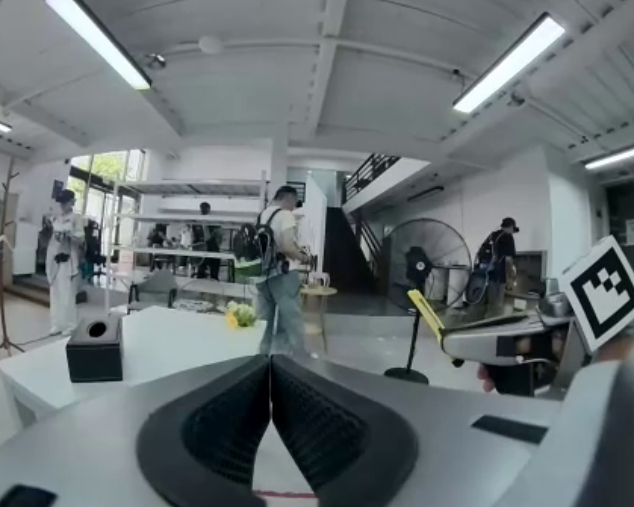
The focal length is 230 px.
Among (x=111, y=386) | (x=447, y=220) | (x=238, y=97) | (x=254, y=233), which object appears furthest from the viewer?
(x=447, y=220)

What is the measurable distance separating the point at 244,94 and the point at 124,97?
5.006 ft

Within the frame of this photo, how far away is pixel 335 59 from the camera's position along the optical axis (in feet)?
5.729

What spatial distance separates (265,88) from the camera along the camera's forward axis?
2128mm

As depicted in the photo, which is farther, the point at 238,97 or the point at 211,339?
the point at 238,97

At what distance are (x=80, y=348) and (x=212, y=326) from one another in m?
0.564

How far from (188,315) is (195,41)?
202.2 centimetres

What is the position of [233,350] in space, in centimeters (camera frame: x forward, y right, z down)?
(68.1, -26.2, 32.2)

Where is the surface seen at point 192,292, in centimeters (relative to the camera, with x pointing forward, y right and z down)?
(220.1, -131.8, 43.9)

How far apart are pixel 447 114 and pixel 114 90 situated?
4.028m

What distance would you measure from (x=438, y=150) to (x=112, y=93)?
4.500 m

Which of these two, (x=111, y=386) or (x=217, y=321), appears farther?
(x=217, y=321)

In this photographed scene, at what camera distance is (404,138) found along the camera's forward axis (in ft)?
10.279

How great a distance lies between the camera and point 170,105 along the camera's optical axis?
85.67 inches

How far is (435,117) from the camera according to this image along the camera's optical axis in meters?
2.598

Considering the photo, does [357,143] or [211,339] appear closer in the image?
[211,339]

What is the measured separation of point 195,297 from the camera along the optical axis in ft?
7.303

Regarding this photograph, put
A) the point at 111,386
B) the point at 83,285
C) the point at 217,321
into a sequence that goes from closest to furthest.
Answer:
the point at 111,386, the point at 217,321, the point at 83,285

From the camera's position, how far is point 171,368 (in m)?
0.489

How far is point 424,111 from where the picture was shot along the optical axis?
249.5cm

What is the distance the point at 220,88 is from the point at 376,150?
2191mm

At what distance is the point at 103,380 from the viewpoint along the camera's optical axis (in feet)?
1.088

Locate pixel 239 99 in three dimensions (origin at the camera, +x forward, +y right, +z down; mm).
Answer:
(2267, -848, -1841)
